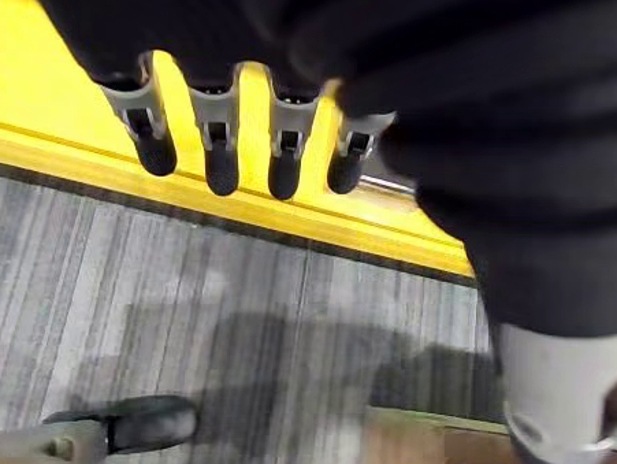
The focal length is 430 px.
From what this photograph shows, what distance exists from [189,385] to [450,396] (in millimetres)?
380

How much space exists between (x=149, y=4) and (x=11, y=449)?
10.90 inches

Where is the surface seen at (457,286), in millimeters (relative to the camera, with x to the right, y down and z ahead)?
(231, 87, 673)

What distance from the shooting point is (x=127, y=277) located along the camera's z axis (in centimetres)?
52.8

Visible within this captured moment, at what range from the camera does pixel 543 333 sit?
7.3 centimetres

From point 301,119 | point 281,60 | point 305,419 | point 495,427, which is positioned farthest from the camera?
point 305,419

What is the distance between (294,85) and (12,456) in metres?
0.232

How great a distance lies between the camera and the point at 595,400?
0.079 m

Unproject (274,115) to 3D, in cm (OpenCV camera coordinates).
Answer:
(-1.2, -4.1, 15.7)

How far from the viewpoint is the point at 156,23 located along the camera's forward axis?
0.077m

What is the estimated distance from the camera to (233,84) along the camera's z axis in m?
0.129

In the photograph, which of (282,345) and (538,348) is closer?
(538,348)

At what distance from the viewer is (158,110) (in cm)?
13.7

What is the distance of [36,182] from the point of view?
524 millimetres

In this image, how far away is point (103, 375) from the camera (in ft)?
1.609

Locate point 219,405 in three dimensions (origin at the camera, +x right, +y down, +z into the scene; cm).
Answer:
(-11.4, 22.5, 52.2)

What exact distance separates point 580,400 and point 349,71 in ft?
0.236

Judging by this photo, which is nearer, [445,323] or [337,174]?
[337,174]

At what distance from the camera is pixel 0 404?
0.449 metres

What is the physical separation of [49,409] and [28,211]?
0.243m

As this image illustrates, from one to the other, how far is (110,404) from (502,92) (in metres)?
0.555

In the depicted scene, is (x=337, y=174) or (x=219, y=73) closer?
(x=219, y=73)

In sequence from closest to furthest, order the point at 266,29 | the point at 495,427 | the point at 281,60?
the point at 266,29 < the point at 281,60 < the point at 495,427
